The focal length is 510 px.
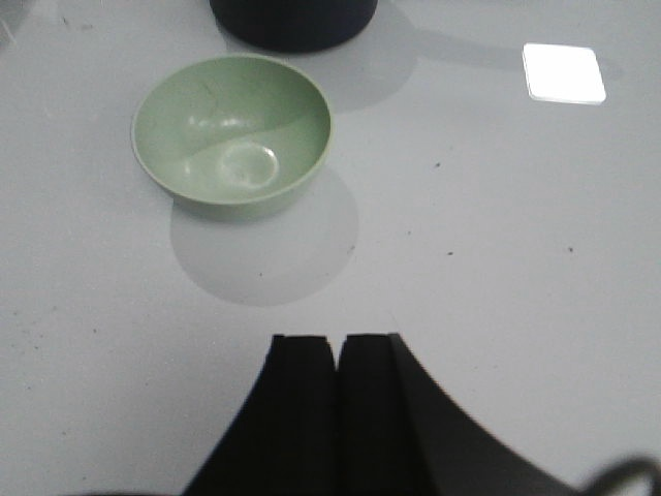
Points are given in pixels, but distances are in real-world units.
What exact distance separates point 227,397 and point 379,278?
12.7 cm

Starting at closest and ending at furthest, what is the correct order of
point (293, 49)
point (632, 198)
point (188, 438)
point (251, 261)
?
point (188, 438) < point (251, 261) < point (632, 198) < point (293, 49)

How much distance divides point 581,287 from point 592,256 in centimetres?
2.8

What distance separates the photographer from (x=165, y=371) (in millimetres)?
315

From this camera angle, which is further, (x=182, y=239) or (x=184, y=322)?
(x=182, y=239)

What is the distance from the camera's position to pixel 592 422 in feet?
1.024

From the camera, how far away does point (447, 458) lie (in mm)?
75

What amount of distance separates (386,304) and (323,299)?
0.043 metres

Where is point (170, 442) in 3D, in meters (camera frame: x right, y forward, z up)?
(-0.090, 0.295, -0.119)

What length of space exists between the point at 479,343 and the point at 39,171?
1.122ft

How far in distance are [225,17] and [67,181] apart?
7.92 inches

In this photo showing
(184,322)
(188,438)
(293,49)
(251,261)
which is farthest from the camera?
(293,49)

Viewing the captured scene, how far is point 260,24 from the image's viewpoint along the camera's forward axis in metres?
0.440

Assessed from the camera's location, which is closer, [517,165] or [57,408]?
[57,408]

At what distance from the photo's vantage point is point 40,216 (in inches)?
14.43

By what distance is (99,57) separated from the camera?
450 millimetres

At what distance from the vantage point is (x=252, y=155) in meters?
0.407

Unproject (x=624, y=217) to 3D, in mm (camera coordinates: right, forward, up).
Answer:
(226, 391, 14)

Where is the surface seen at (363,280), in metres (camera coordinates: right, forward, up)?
(0.025, 0.354, -0.031)

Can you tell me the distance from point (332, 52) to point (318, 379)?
423mm

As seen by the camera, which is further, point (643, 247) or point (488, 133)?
point (488, 133)

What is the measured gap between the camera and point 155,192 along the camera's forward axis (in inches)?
15.09

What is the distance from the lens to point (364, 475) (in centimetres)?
7.7
